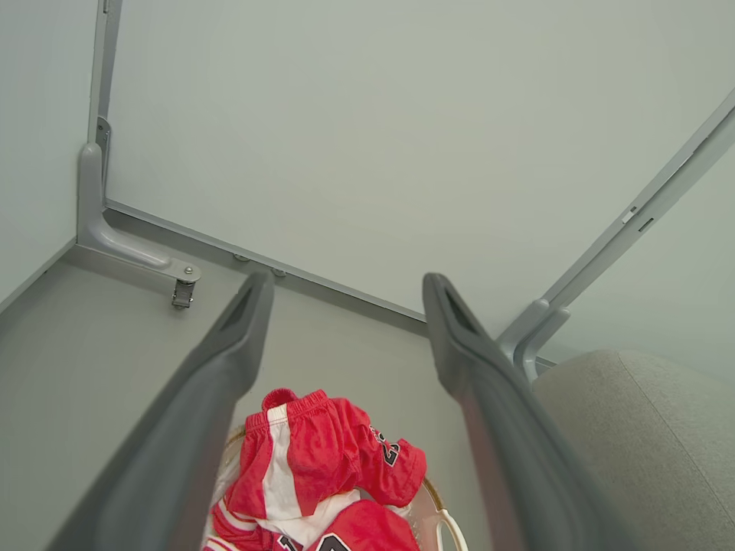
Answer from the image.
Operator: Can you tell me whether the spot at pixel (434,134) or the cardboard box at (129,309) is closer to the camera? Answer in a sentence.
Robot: I don't see the cardboard box anywhere in the frame.
